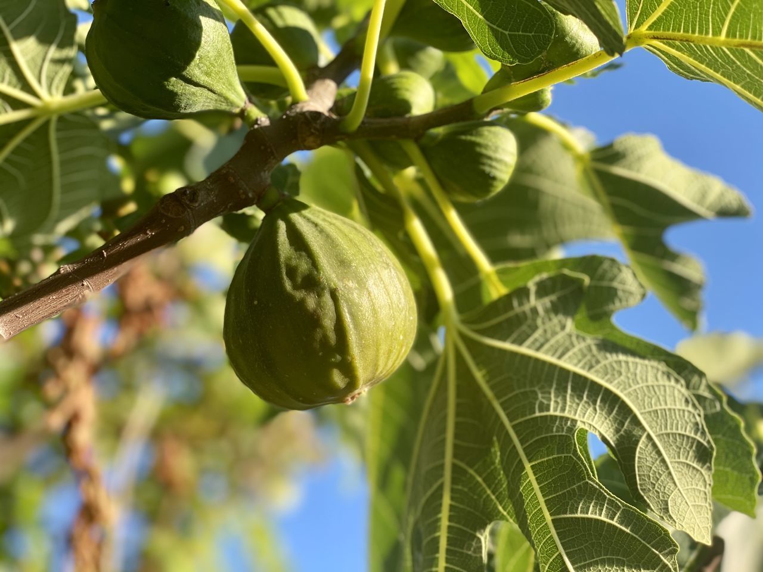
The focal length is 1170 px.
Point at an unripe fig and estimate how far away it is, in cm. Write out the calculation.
Pixel: (316, 310)
Edges: (310, 407), (321, 209)
Span in the image = sqrt((321 - 310)^2 + (407 - 209)^2) = 198 px
Physical span: about 4.1 cm
Distance from the camera = focal length * physical span / span in the image = 1170 * 4.1 / 198 = 24.2 cm
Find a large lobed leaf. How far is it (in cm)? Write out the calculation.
Pixel: (604, 207)
Edges: (462, 209), (748, 214)
Span in the image = sqrt((748 - 462)^2 + (214 - 209)^2) = 286 px
Physical span: about 9.0 cm
Distance from the camera = focal length * physical span / span in the image = 1170 * 9.0 / 286 = 36.8 cm
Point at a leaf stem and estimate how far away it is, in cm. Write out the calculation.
Pixel: (413, 233)
Edges: (364, 141), (457, 323)
Span in the image = sqrt((457 - 364)^2 + (323 - 141)^2) = 204 px
Physical span: about 5.3 cm
Distance from the camera = focal length * physical span / span in the image = 1170 * 5.3 / 204 = 30.4 cm
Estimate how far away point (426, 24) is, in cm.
28.7
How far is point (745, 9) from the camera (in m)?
0.239
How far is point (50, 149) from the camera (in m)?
0.311
